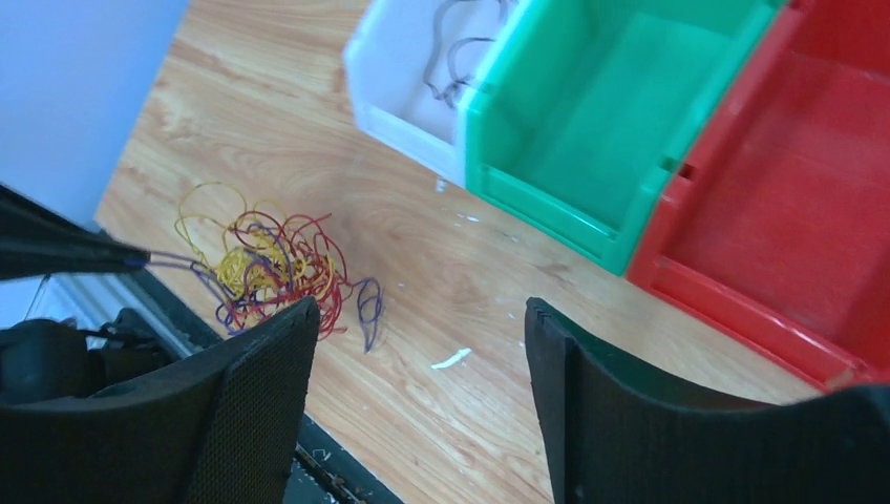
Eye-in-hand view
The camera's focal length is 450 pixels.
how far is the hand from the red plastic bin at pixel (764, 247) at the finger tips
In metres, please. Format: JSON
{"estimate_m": 0.221}
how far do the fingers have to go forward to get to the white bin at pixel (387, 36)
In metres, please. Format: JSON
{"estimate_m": 0.262}
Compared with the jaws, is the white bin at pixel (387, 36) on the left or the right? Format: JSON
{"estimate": "left"}
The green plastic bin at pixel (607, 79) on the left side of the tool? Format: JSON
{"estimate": false}
